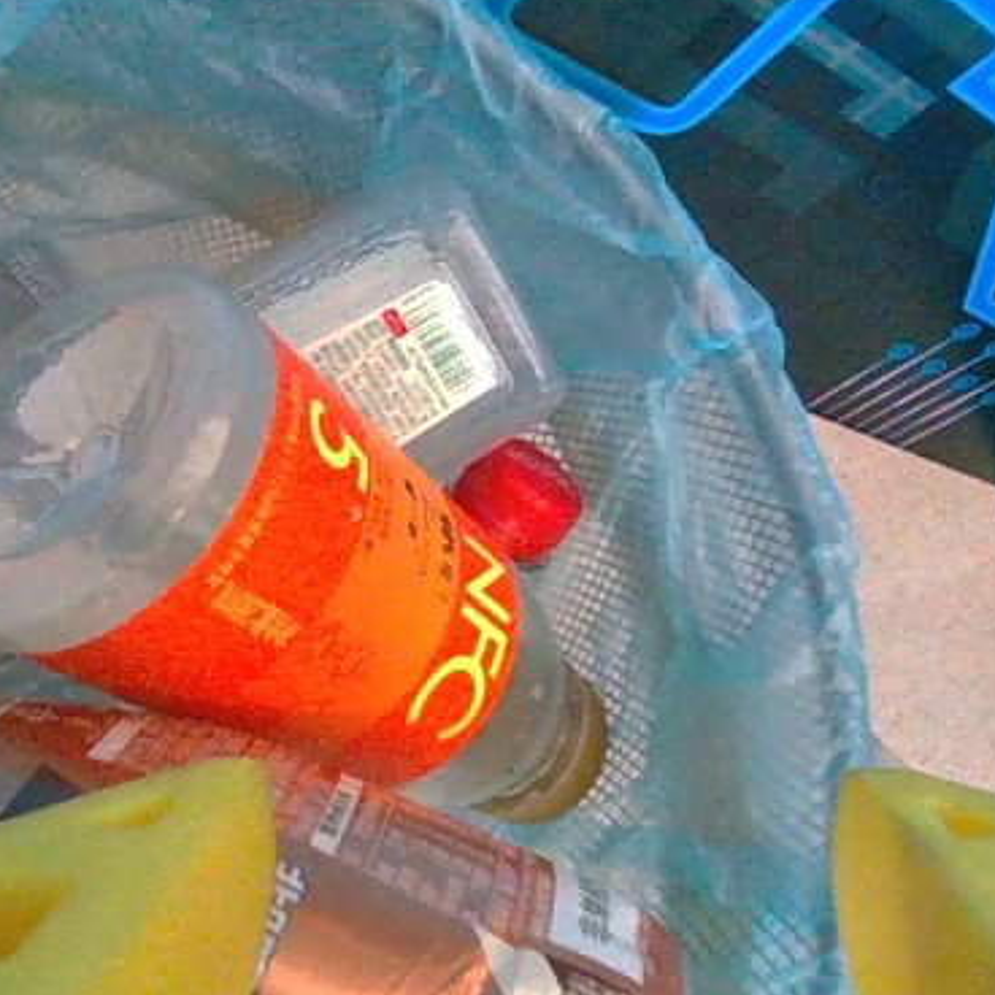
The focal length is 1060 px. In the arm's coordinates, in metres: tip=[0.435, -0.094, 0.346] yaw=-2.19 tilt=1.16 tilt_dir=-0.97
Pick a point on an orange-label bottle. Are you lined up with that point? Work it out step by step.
Orange-label bottle: pixel (255, 569)
Where the gripper would land, going straight down: (290, 892)
Error right in the picture ~ -0.013 m
Error up in the picture ~ 0.039 m
Picture right, in the arm's axes = (cos(yaw), sin(yaw)) = (cos(-2.19), sin(-2.19)) = (-0.580, -0.814)
Picture up, in the arm's axes = (-sin(yaw), cos(yaw)) = (0.814, -0.580)
Move = error right * picture right + error up * picture up = -0.013 * (-0.580, -0.814) + 0.039 * (0.814, -0.580) = (0.039, -0.012) m
New position = tip + move = (0.435, -0.094) + (0.039, -0.012) = (0.474, -0.106) m
Distance to move = sqrt(0.039**2 + (-0.012)**2) = 0.041 m
Lined up (within 0.02 m)? 0.041 >= 0.02, so no
